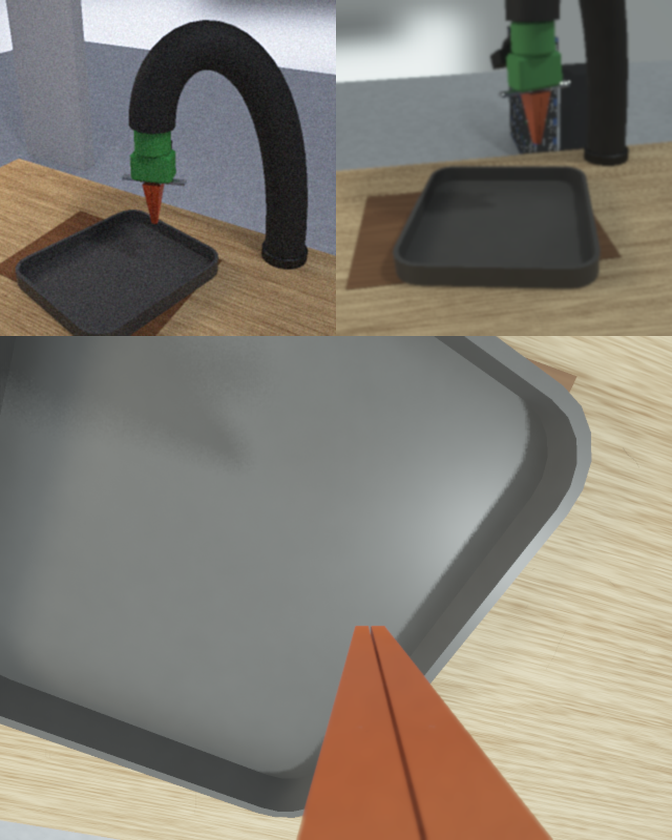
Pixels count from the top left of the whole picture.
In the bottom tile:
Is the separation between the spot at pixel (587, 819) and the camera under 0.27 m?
no
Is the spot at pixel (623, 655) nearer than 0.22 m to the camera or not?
no
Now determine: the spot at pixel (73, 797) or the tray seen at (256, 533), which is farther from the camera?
spot at pixel (73, 797)
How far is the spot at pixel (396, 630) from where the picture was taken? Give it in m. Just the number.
0.255
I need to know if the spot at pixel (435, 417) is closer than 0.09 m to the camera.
no
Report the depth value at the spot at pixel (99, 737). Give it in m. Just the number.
0.264
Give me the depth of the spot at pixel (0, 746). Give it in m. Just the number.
0.297
